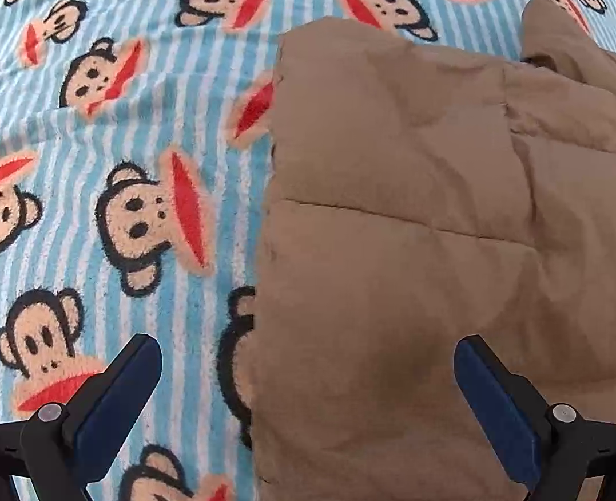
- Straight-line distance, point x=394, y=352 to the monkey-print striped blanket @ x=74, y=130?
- 0.223 m
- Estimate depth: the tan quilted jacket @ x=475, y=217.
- 0.126 m
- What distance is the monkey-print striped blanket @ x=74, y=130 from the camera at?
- 0.183 m
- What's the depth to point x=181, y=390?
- 0.163 m
